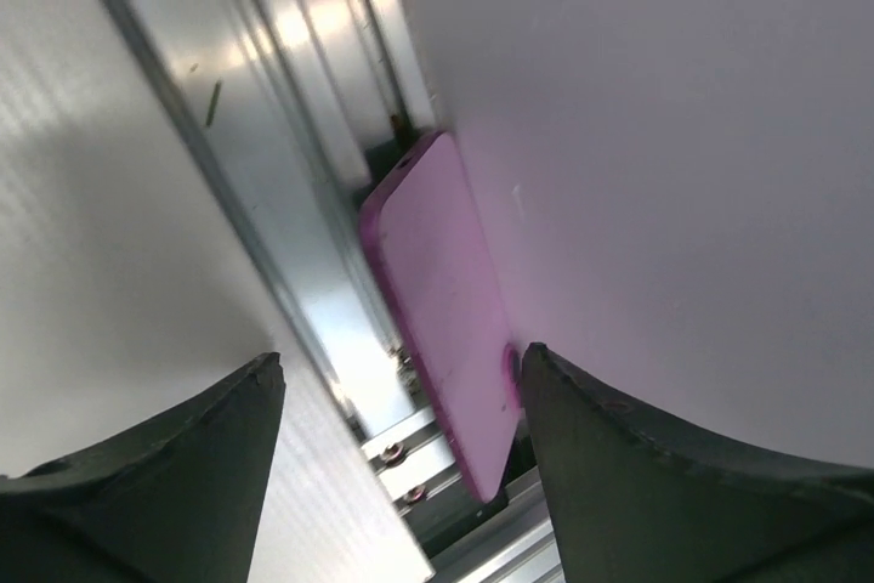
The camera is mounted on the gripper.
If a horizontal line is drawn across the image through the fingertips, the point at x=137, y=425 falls below it.
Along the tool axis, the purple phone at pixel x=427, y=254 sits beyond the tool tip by 43 mm.
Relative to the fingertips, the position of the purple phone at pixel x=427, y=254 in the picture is higher.
